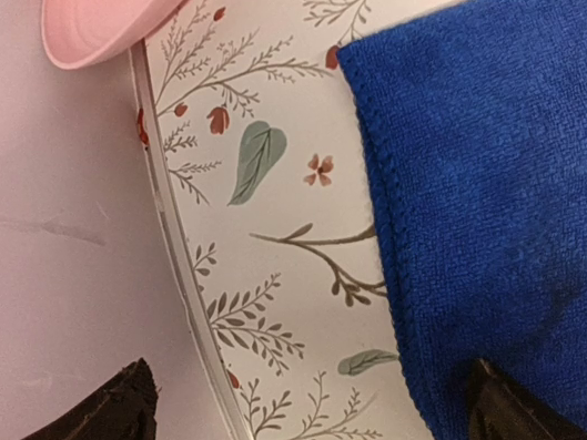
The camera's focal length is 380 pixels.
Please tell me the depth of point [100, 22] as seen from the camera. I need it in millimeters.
That's 185mm.
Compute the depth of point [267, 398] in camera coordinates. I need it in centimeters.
13.8cm, roughly.
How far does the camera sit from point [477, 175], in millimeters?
Roughly 90mm from the viewpoint.
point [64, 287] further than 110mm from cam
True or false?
true
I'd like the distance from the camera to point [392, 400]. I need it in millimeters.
That's 111mm.
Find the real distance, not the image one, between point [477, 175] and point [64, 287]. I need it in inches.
Best guess: 7.6in.
